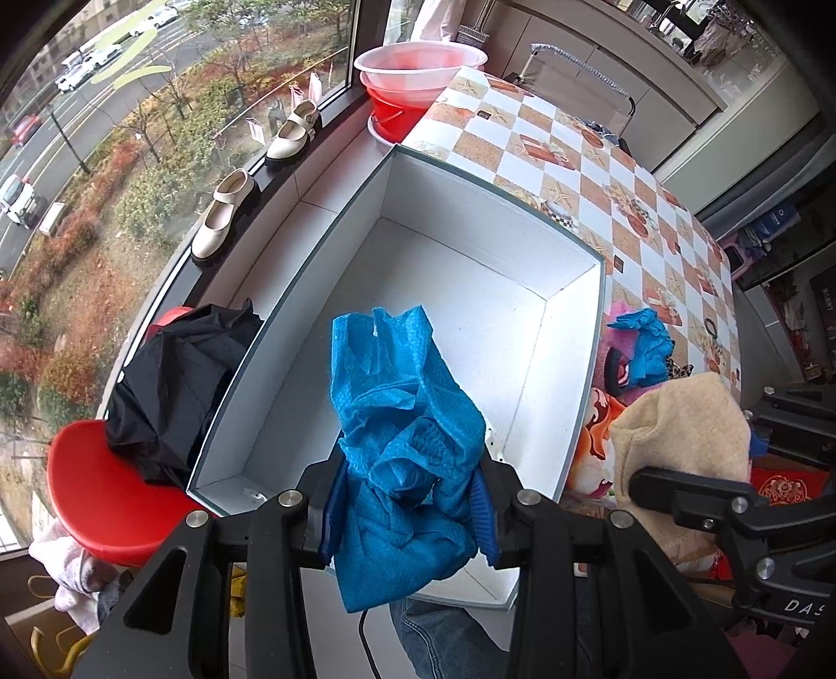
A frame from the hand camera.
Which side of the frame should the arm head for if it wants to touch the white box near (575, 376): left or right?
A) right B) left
A

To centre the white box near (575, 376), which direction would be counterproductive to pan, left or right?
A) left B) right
A

